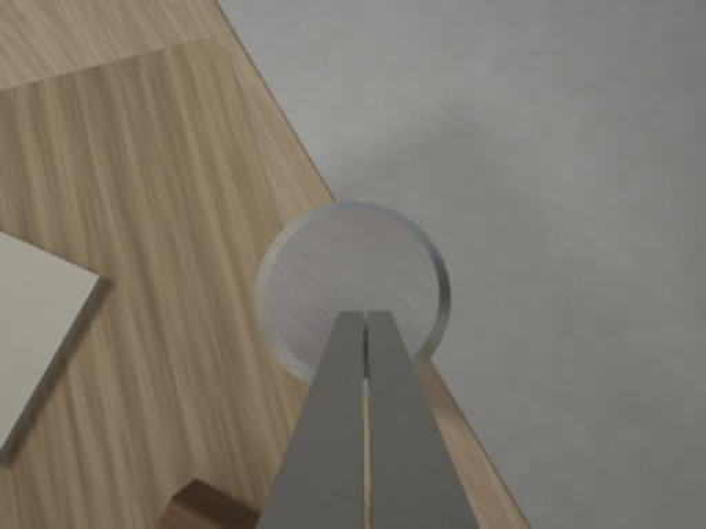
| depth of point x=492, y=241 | 109.0cm |
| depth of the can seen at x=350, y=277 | 12.2cm |
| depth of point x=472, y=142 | 114.3cm |
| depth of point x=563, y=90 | 118.1cm |
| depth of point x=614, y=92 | 118.3cm |
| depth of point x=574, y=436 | 100.2cm |
